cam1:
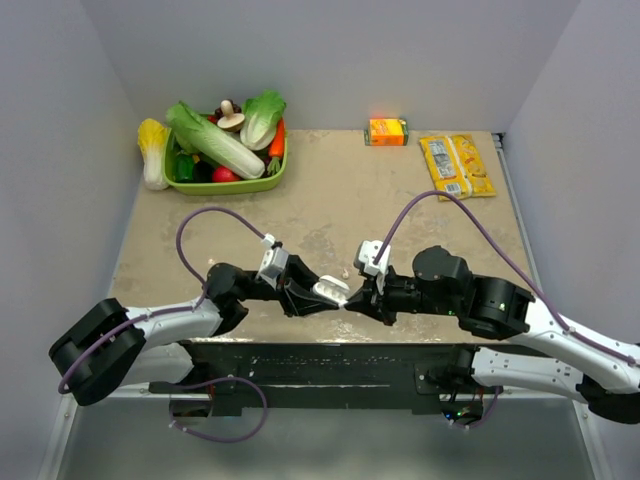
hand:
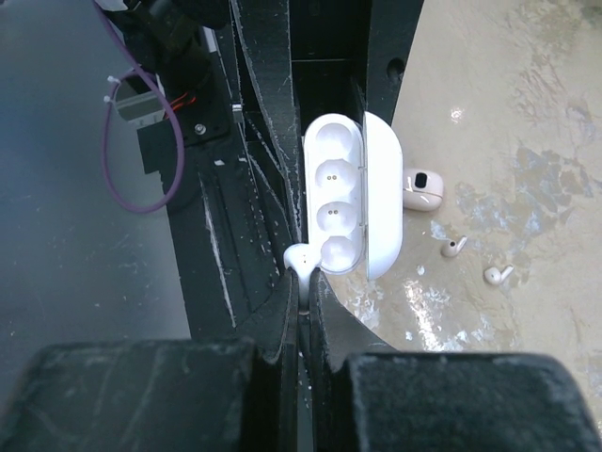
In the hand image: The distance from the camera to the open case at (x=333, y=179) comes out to 153 millimetres.
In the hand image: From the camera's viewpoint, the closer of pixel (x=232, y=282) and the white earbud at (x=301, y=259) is the white earbud at (x=301, y=259).
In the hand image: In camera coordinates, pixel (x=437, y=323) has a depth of 381 millimetres.
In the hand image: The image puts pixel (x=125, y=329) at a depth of 409 millimetres.
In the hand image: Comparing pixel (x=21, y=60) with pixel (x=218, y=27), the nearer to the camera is pixel (x=218, y=27).
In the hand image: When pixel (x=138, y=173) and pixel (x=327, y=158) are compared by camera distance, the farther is pixel (x=138, y=173).
